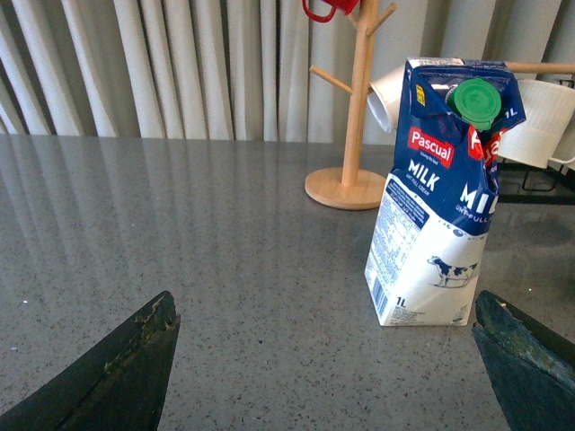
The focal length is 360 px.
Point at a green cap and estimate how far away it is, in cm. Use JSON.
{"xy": [476, 99], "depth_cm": 21.8}
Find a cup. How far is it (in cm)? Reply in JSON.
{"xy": [530, 144], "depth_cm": 44.5}
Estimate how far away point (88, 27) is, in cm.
63.2
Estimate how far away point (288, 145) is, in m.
0.714
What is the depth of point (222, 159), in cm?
63.6
